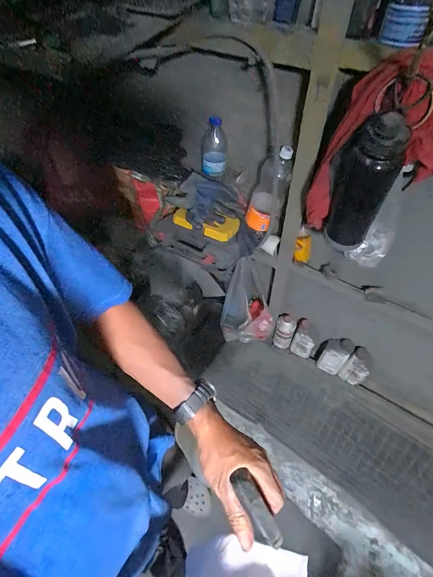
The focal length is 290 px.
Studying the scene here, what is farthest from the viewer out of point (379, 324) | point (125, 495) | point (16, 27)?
point (379, 324)

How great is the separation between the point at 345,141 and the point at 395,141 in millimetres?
121

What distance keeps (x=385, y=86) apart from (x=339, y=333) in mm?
847

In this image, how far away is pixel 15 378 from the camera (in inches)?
7.72

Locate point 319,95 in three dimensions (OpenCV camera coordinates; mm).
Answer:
(227, -424, 641)

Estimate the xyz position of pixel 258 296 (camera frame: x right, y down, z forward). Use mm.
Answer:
(173, 35, 1211)

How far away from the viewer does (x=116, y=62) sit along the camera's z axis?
0.65m

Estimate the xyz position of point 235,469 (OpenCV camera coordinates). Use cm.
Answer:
(2.3, 22.6, 36.3)

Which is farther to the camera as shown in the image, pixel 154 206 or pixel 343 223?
pixel 154 206

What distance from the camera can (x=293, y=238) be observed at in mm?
888

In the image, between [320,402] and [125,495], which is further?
[320,402]

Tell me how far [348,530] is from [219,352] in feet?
2.57

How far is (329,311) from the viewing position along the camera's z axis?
3.519ft

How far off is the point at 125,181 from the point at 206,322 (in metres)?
0.64

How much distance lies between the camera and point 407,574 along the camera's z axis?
0.93 metres

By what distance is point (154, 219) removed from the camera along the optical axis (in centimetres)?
94.6

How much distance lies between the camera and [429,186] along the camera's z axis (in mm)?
632

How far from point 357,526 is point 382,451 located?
27.4 centimetres

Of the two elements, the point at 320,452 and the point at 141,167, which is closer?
the point at 141,167

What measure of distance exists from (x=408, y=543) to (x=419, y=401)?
462 mm

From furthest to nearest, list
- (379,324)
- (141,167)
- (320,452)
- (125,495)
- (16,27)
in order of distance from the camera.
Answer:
(320,452) > (379,324) > (141,167) > (16,27) > (125,495)

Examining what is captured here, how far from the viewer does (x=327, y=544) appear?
101.4 centimetres

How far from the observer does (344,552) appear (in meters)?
0.99
